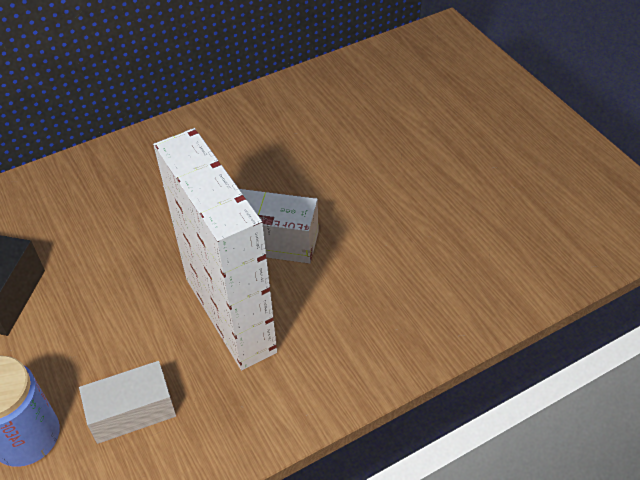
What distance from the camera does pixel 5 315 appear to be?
3.694 ft

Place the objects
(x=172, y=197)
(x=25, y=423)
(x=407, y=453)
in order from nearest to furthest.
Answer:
(x=25, y=423)
(x=172, y=197)
(x=407, y=453)

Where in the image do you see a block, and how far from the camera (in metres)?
(126, 402), 1.012 metres

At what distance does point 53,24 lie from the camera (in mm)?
1353

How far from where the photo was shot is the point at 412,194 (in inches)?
51.31

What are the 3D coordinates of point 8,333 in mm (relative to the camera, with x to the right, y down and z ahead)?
(-443, 133, 1142)

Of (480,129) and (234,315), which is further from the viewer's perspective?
(480,129)

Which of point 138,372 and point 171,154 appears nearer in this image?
point 171,154

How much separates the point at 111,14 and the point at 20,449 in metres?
0.769

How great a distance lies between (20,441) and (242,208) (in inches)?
15.47

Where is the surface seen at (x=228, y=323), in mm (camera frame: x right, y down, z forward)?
(-118, 108, 1036)

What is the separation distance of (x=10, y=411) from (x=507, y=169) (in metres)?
0.844

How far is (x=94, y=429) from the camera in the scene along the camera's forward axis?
100.7 cm

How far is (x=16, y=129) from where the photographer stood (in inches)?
57.29

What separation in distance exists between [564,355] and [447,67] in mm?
965

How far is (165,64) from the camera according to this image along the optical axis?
1.523 m

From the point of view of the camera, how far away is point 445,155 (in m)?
1.360

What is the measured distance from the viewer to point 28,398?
94.5 centimetres
